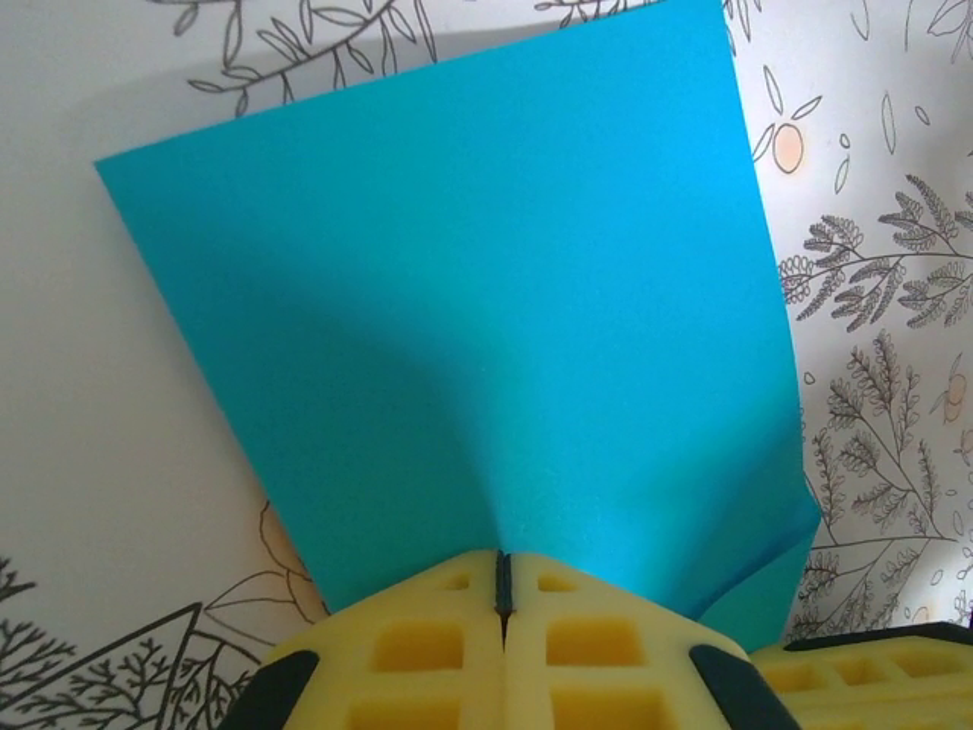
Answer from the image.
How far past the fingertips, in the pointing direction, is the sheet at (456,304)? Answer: About 1.0 centimeters.
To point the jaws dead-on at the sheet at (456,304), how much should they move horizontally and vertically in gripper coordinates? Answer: 0.7 centimeters left, 4.3 centimeters up.
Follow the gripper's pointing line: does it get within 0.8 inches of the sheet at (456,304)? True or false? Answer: False.
